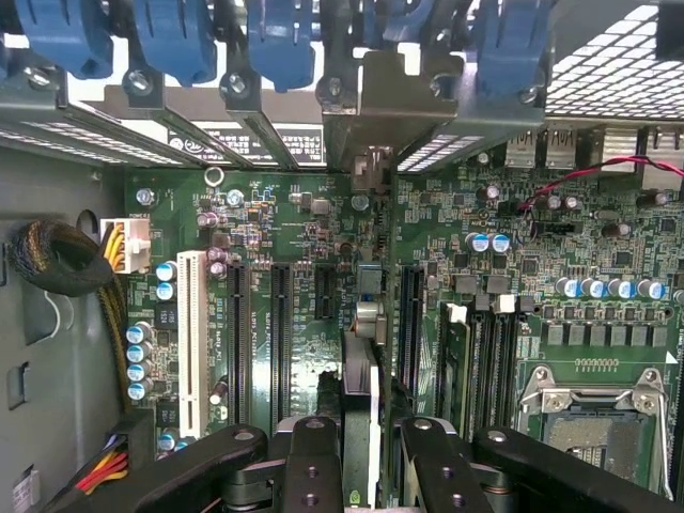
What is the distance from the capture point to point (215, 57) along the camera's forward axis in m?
0.080

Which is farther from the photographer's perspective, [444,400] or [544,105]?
[444,400]

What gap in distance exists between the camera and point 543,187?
19.7 cm

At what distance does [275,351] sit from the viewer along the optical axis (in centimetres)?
20.3

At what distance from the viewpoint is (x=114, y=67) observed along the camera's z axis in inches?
3.29

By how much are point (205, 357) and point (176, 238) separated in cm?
5.8

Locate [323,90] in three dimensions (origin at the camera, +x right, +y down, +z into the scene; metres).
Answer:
(-0.004, -0.036, 0.088)

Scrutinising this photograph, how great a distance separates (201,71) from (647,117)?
16.4 cm

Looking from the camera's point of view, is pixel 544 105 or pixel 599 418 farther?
pixel 599 418

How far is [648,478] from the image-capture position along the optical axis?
21.3cm

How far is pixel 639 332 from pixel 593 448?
0.206 feet

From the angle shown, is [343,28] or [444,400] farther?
[444,400]

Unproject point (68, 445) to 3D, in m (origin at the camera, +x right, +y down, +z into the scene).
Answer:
(-0.111, 0.075, 0.170)

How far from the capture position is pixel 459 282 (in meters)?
0.200

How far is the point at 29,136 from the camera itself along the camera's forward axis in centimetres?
11.4

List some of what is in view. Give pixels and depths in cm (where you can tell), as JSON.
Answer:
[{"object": "green motherboard", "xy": [322, 267], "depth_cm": 19.7}, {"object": "dark gpu", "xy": [361, 394]}]

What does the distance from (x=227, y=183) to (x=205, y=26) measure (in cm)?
12.4

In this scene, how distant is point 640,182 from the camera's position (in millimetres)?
172
